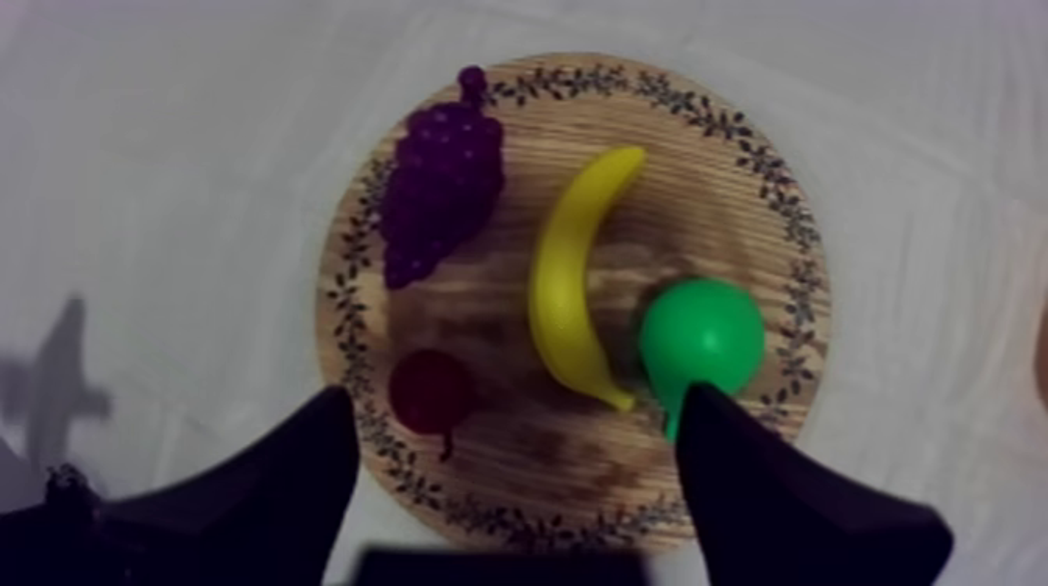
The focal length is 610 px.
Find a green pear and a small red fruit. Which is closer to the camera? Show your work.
Green pear: pixel (704, 335), depth ≈ 28.8 cm
Small red fruit: pixel (434, 390), depth ≈ 31.8 cm
Compare the depths: 28.8 < 31.8
Closer: green pear
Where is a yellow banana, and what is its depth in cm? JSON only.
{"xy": [574, 289], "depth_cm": 32.0}
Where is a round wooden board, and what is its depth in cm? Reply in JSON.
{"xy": [351, 281], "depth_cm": 35.7}
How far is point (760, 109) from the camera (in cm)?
35.1
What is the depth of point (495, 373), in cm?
35.1
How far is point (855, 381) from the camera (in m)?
0.333
